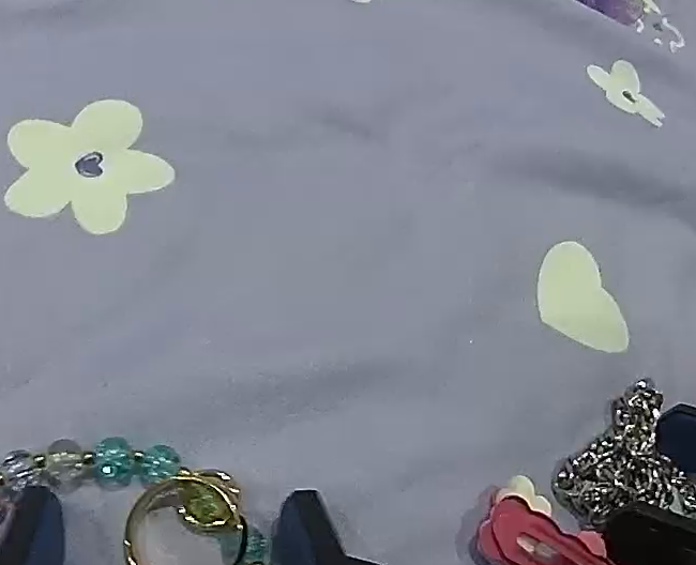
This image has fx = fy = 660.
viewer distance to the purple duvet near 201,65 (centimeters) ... 18.5
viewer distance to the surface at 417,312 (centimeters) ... 16.5
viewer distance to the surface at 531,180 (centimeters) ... 21.3
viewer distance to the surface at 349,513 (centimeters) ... 13.0
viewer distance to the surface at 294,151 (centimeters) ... 18.0
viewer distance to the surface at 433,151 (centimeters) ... 20.2
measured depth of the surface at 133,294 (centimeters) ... 13.9
